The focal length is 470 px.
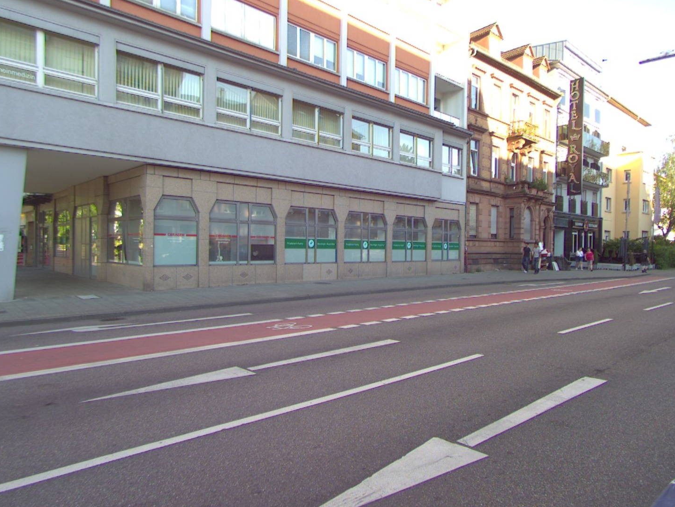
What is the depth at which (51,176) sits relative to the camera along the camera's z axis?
17.8 meters

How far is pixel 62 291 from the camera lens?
13.9m

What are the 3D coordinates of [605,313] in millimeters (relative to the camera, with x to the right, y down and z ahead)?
(6487, 1398, 11710)

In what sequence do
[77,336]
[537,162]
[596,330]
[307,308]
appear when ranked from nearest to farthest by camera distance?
[77,336] → [596,330] → [307,308] → [537,162]

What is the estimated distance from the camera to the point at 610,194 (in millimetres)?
46428

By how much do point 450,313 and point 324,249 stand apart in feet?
31.4

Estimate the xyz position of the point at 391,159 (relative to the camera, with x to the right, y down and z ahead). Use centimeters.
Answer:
(258, -436, 2248)

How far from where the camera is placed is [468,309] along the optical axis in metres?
12.2

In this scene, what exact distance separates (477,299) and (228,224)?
353 inches

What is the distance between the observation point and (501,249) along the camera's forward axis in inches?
1225

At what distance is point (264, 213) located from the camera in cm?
1804

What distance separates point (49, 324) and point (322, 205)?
12307 mm

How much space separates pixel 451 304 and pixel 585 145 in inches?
1127

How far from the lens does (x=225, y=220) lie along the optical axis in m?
16.8

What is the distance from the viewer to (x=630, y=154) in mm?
47155

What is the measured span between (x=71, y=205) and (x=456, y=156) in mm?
20892

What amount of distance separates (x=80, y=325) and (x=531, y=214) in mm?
29851

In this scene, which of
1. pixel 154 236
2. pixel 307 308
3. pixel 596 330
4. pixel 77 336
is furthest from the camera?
pixel 154 236

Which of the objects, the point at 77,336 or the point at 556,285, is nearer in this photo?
the point at 77,336

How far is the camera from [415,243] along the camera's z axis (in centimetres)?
2481

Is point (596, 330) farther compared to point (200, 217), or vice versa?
point (200, 217)

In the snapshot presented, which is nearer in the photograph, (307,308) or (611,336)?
(611,336)

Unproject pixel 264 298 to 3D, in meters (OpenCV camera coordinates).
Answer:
(-2.23, 1.31, 14.06)
